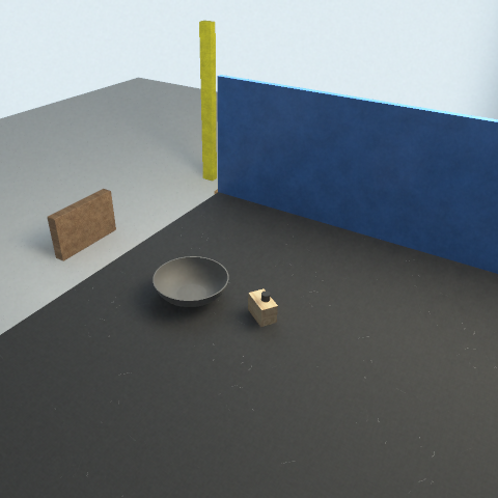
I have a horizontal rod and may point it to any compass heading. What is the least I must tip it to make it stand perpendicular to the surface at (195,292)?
90°
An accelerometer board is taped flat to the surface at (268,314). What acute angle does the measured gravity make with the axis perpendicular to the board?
89°
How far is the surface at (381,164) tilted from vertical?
0°
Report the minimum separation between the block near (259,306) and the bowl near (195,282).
57 millimeters
